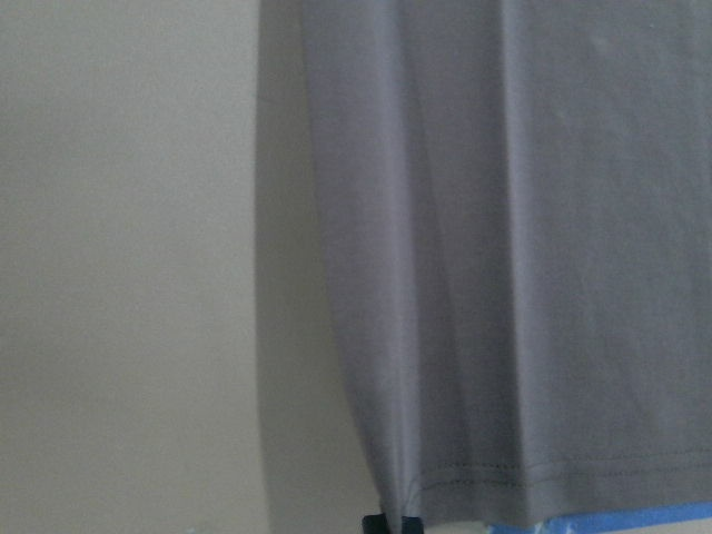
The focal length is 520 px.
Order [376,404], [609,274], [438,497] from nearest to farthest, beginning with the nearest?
[376,404], [438,497], [609,274]

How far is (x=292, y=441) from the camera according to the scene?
191 millimetres

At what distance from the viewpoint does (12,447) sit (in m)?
0.173

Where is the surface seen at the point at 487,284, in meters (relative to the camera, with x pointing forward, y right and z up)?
(0.211, 0.053, -0.006)

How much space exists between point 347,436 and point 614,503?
0.113 m

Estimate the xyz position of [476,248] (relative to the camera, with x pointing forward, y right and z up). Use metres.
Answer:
(0.212, 0.049, 0.009)

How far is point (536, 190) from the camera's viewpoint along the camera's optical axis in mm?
221

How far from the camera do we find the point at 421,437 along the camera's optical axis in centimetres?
19.6

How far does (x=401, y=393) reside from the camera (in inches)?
7.44

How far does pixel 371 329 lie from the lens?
0.179m

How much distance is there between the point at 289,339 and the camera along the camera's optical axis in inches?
7.65

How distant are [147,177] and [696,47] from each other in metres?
0.255

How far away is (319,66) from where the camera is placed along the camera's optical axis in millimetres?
196

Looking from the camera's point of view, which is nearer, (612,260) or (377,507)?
(377,507)

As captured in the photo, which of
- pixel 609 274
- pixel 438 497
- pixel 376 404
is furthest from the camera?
pixel 609 274

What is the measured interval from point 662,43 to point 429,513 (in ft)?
0.764

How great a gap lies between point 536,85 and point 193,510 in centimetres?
21.8

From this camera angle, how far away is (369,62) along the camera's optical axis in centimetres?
20.0

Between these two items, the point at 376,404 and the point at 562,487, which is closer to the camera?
the point at 376,404

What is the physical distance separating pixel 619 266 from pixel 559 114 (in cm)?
7.2

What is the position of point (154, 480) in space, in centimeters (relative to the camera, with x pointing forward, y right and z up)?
(18.0, -7.1, -7.3)

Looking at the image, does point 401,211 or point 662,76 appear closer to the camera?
point 401,211

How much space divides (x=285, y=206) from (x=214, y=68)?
0.059 meters
